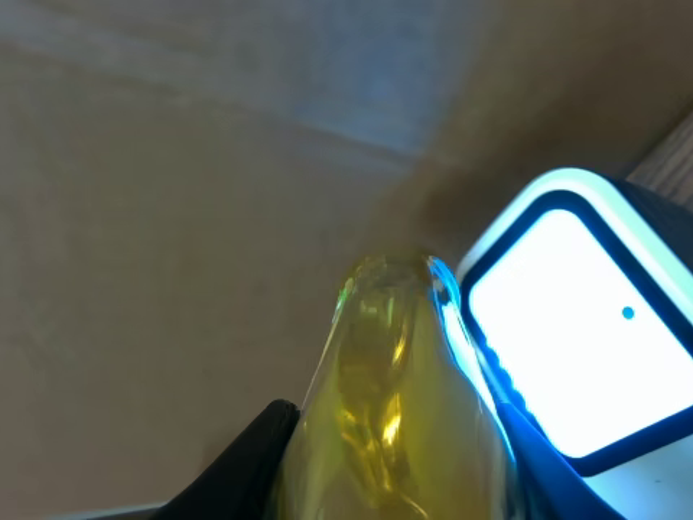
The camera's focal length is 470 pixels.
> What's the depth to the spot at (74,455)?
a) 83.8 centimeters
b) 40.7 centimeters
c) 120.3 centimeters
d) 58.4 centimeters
b
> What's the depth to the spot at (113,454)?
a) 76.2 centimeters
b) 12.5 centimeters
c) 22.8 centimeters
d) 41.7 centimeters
d
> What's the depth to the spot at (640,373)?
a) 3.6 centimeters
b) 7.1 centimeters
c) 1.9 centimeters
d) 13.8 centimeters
d
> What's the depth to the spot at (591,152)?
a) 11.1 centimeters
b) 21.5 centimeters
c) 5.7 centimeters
b
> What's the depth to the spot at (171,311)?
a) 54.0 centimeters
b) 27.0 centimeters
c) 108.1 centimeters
b
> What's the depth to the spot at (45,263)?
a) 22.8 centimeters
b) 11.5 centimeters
a
